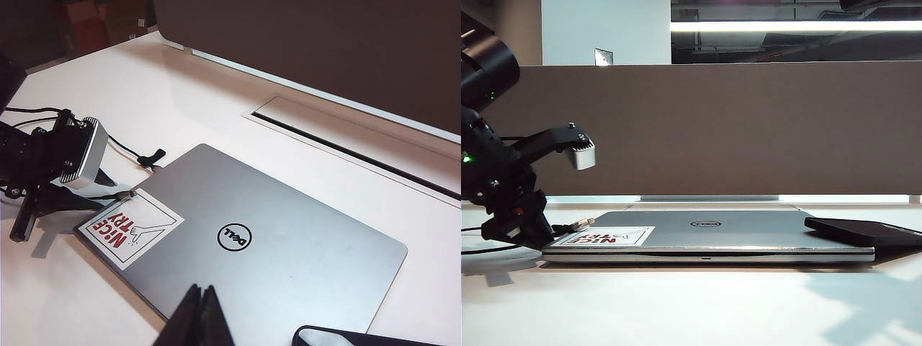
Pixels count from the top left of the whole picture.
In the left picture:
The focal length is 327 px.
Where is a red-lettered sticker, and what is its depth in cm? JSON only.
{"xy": [130, 227], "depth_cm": 39.5}
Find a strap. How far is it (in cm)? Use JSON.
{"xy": [145, 159], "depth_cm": 51.0}
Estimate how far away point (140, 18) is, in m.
2.784
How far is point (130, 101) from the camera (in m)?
0.676
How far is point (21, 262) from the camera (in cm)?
38.3
